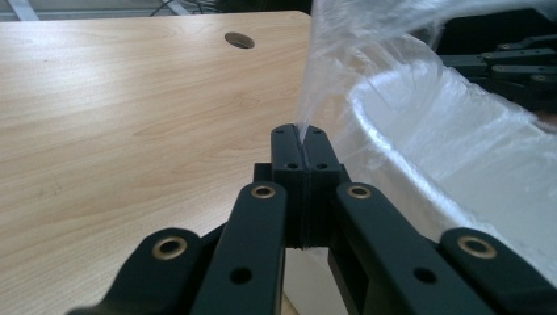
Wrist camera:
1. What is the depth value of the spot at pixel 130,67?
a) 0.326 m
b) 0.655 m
a
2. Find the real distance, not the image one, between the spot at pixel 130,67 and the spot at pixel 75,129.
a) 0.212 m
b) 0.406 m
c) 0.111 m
c
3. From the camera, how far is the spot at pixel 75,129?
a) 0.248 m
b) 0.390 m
a
